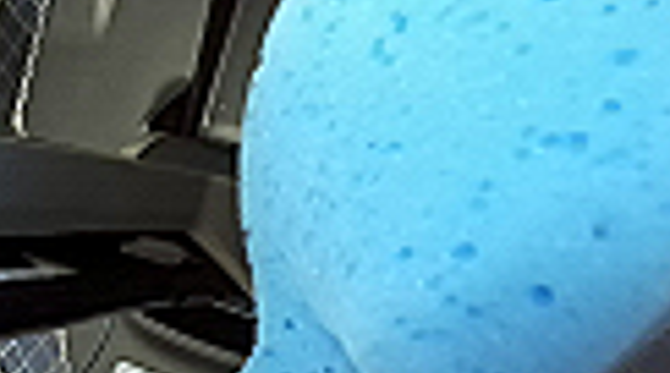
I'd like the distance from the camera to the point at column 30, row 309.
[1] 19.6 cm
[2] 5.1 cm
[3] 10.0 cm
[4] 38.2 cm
1

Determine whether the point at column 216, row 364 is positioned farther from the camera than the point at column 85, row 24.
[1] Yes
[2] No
2

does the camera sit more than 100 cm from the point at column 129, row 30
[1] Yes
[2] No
2

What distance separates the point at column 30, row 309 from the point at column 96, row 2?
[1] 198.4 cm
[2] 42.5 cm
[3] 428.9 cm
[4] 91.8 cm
2

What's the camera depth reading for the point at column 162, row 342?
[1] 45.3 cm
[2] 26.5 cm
1

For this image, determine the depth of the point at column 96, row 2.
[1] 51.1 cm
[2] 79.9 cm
1

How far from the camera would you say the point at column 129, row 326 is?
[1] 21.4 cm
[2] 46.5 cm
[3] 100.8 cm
2

